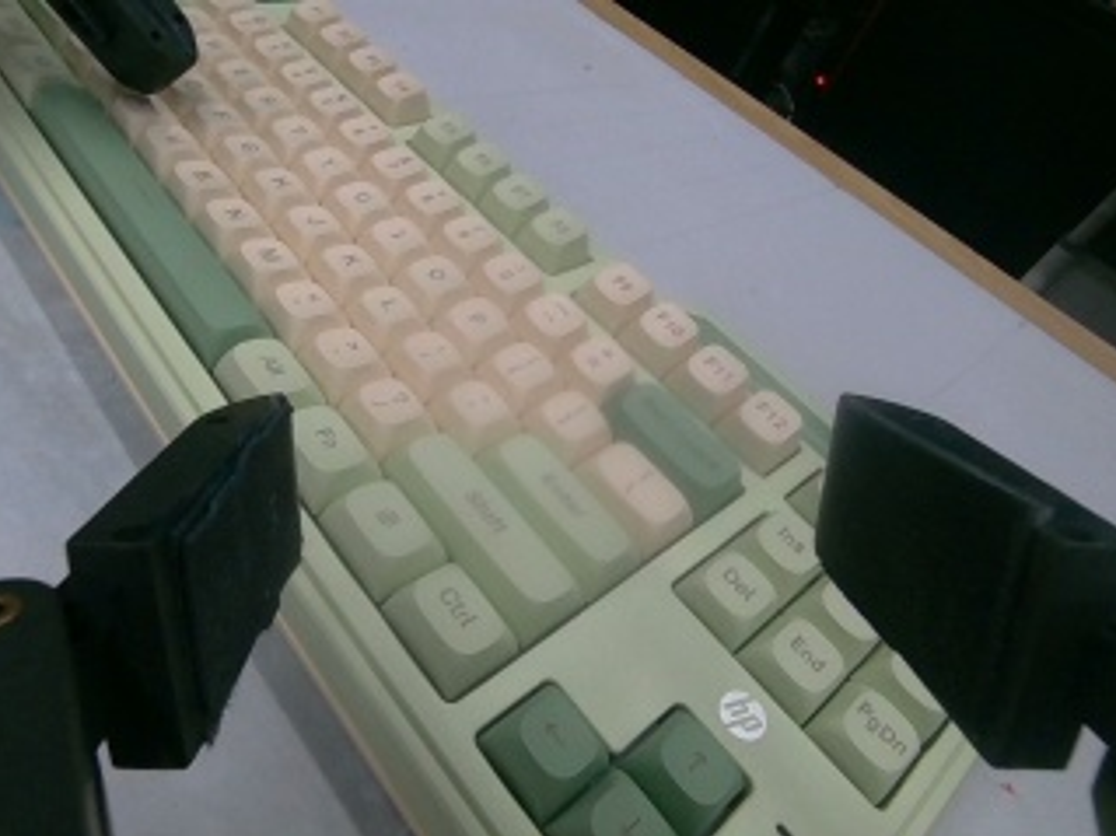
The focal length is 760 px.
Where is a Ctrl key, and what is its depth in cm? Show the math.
Location: (446, 620)
Edges: (417, 582), (484, 676)
Apparent span = √((484 - 417)² + (676 - 582)²) = 115 px
Physical span ≈ 2.2 cm
Depth = focal length × physical span / apparent span = 760 × 2.2 / 115 = 14.5 cm
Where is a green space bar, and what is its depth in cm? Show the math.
Location: (208, 306)
Edges: (117, 238), (169, 202)
Apparent span = √((169 - 117)² + (238 - 202)²) = 63 px
Physical span ≈ 1.6 cm
Depth = focal length × physical span / apparent span = 760 × 1.6 / 63 = 19.3 cm
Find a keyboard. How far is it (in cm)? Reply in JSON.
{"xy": [599, 666], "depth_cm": 15.2}
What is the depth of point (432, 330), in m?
0.20
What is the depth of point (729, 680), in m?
0.16
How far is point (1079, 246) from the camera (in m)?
1.36
